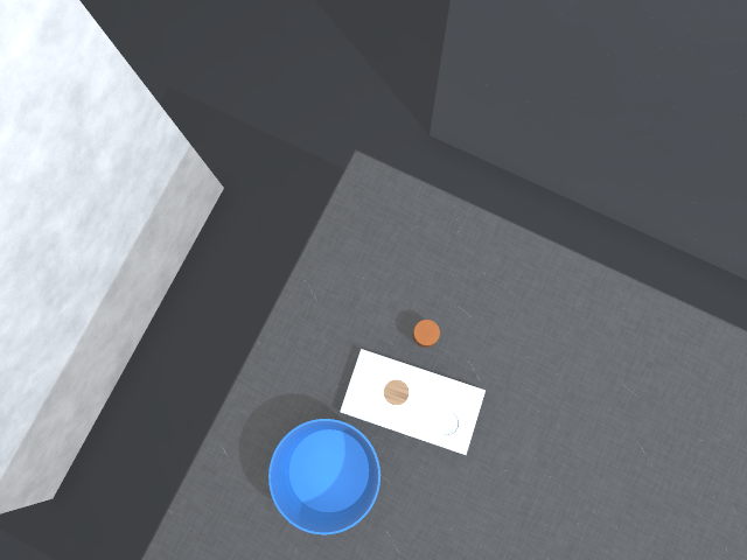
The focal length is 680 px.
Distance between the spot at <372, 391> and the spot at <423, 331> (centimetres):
8
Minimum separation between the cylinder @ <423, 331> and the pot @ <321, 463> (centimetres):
10
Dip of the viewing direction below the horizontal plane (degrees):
80
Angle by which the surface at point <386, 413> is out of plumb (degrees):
90
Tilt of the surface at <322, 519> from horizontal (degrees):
74
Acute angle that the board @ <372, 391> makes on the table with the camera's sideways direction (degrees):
18
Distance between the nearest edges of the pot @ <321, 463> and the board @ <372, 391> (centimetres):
1
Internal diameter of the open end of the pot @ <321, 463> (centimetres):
10
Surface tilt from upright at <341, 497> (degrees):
90
